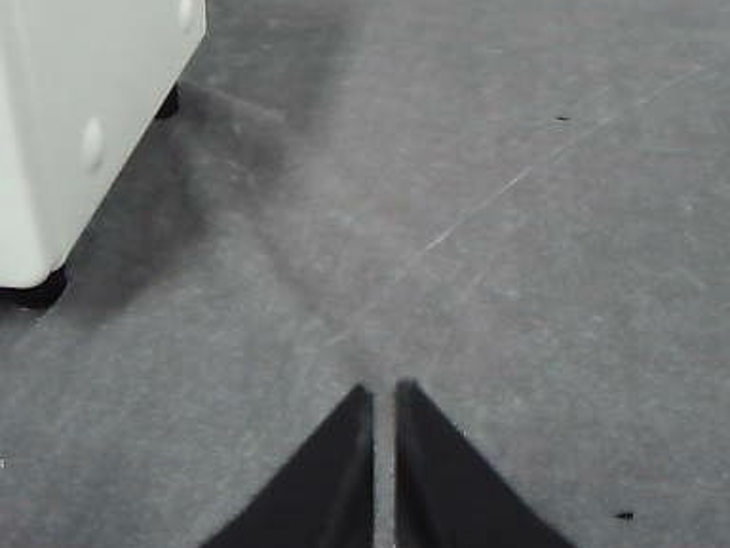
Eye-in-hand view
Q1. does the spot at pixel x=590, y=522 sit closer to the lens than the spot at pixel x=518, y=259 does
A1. yes

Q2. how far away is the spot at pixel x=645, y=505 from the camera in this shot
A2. 25.4 cm

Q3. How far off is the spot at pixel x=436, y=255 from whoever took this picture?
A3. 34.1 cm

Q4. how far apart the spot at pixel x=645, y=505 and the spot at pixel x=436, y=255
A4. 12.5 cm

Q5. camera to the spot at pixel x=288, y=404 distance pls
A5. 27.8 cm

